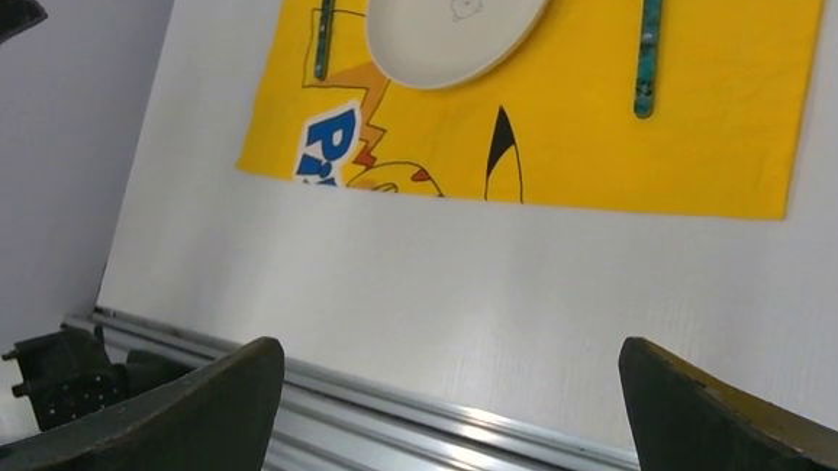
Where does the yellow cartoon placemat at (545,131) sit, left or right, with respect to the gripper?
Answer: Right.
Measure the sideways offset of the spoon from the jaws.
Answer: Right: 141 mm.
Still short of the spoon after the jaws advance 200 mm straight ahead? Answer yes or no.
Answer: Yes.
From this vantage point, how far off is the yellow cartoon placemat?
Answer: 440 mm.
